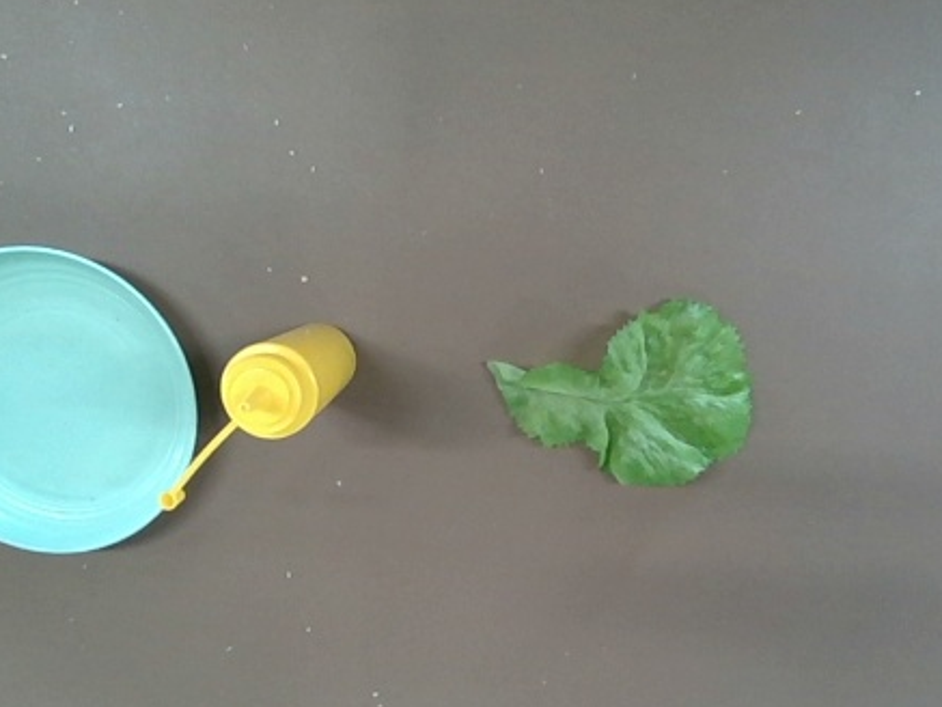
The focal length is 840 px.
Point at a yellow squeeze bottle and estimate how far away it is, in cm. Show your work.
Location: (279, 380)
Opposite edges: (223, 371), (265, 439)
Size in pixels = √((265 - 223)² + (439 - 371)²) = 80 px
Real size ≈ 3.8 cm
Depth = focal length · real size / size in pixels = 840 · 3.8 / 80 = 39.9 cm
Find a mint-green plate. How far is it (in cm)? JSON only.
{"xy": [39, 386], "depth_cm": 54.4}
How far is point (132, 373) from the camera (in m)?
0.538
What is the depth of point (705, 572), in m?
0.572
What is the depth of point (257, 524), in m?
0.569
